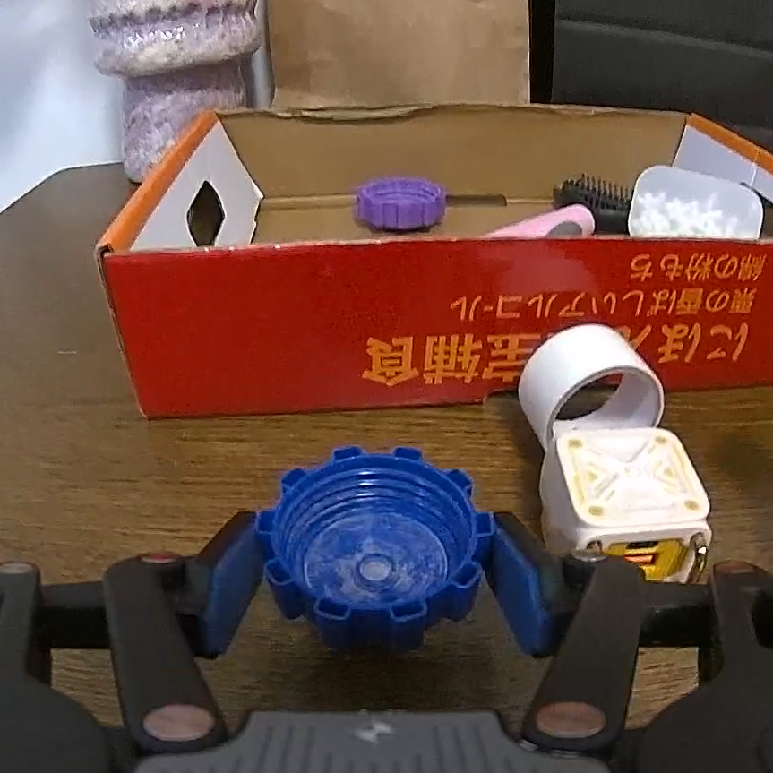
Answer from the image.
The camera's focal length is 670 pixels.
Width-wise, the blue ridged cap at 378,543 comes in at 0.048m.
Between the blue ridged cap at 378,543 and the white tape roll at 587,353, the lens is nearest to the blue ridged cap.
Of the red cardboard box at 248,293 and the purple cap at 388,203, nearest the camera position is the red cardboard box.
